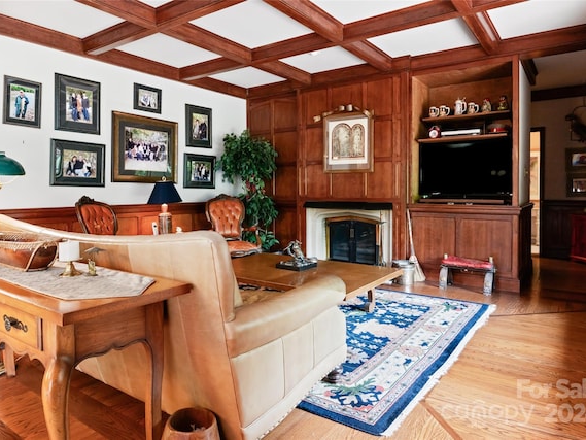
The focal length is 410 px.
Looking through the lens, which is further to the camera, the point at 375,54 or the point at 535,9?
the point at 375,54

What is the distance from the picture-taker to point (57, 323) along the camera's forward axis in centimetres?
121

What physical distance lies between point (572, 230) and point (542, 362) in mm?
5060

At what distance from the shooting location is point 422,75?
5.14 metres

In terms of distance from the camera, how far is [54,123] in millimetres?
4319

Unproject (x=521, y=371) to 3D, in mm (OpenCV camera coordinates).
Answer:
(1444, 956, 2590)

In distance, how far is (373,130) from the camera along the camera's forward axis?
17.7ft

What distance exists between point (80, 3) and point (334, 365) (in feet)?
11.9

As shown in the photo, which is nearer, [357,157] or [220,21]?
[220,21]

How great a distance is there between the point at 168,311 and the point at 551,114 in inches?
297

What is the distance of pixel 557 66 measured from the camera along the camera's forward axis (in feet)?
18.4

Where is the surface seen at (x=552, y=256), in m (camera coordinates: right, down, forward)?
(4.46, 0.62, 7.05)

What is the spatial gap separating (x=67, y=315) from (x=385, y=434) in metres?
1.49

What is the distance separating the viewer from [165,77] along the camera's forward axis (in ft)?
17.6

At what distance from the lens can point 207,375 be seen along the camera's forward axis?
1.68 metres

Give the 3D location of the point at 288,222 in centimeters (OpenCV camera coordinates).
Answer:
(-6, 3, 636)

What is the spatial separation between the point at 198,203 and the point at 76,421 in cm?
411

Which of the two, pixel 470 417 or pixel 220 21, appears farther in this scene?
pixel 220 21

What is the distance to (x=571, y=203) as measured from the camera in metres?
6.89

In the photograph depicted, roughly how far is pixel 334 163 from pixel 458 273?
2174 millimetres

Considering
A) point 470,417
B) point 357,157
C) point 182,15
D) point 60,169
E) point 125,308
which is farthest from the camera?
point 357,157

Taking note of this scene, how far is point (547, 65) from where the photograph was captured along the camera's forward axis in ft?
18.2

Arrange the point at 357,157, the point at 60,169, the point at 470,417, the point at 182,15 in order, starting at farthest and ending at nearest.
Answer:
the point at 357,157 → the point at 60,169 → the point at 182,15 → the point at 470,417
